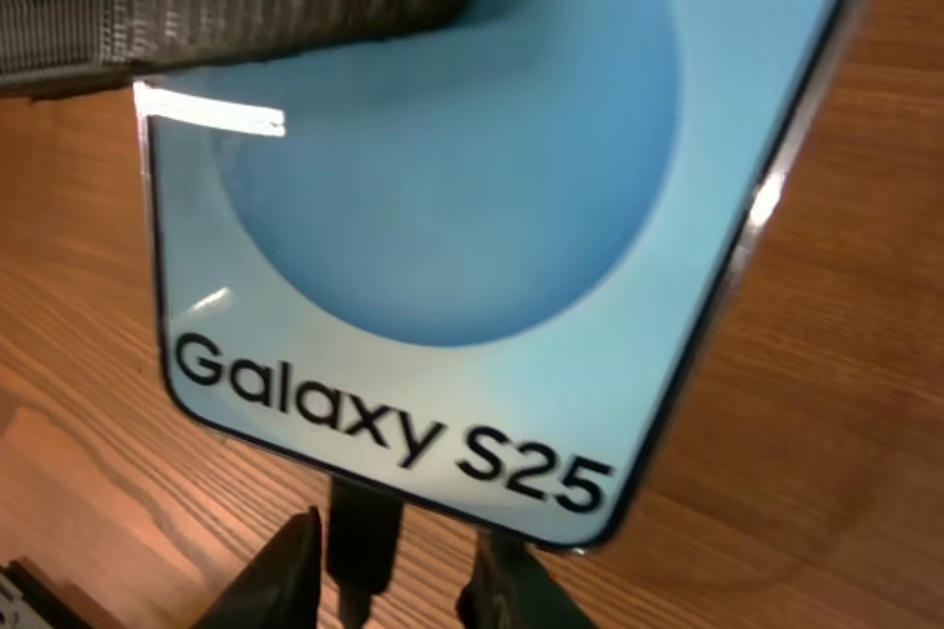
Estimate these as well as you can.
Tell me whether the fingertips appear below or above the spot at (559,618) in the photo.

Above

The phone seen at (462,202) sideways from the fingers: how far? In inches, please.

Right: 0.3 in

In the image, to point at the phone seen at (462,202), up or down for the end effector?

Up

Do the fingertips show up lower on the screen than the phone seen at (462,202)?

Yes

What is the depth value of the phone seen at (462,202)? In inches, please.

2.5 in

